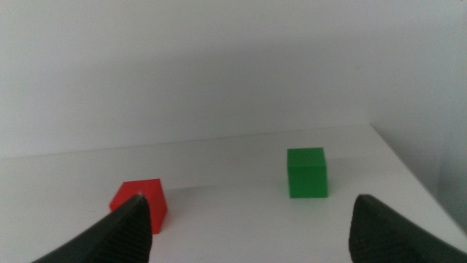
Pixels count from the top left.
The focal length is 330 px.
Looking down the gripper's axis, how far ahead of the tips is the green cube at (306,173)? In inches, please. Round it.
roughly 11 in
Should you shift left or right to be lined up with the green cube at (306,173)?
right
